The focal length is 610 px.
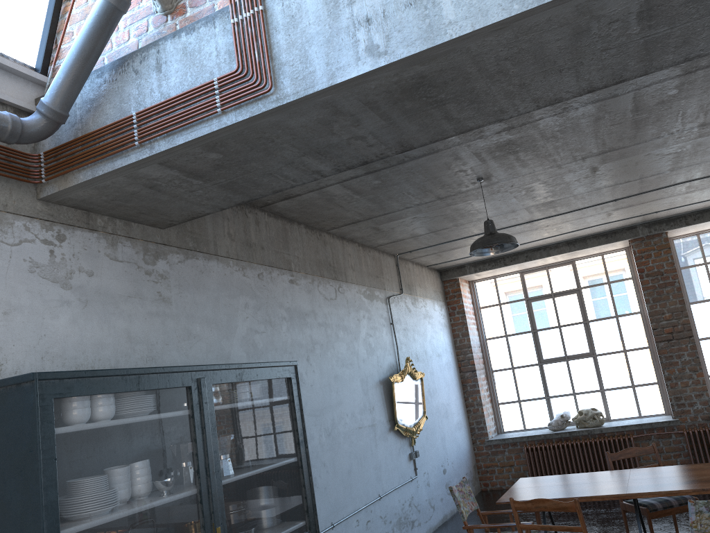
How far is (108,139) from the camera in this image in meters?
3.54

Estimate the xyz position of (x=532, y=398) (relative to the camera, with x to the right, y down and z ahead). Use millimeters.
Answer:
(3221, 2380, 11138)

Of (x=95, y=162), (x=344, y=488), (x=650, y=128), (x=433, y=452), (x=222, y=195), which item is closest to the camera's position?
(x=95, y=162)

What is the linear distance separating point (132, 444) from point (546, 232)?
24.6 ft

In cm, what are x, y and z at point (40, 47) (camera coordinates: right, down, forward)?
(-204, -142, 399)

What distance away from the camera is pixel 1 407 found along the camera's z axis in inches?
115

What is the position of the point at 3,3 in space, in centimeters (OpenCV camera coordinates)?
(-214, -160, 374)

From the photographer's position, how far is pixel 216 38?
330 cm

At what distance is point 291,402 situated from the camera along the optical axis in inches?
189

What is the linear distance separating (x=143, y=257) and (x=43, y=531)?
2185mm

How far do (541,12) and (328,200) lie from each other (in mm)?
3784

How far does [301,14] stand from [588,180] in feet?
15.8

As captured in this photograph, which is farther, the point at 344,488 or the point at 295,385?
the point at 344,488

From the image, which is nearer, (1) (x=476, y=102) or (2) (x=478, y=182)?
(1) (x=476, y=102)

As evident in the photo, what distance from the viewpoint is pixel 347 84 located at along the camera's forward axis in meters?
2.96

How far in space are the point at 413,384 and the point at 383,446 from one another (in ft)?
4.28

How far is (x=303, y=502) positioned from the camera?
4.65 m

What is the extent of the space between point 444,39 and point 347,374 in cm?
486

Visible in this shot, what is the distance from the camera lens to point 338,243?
24.9 feet

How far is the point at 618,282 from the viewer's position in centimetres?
1073

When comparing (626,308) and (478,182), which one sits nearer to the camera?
(478,182)

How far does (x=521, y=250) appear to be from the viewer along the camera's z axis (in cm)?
1058

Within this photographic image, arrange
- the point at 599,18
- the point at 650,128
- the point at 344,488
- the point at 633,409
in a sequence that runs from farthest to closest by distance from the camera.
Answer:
the point at 633,409 → the point at 344,488 → the point at 650,128 → the point at 599,18
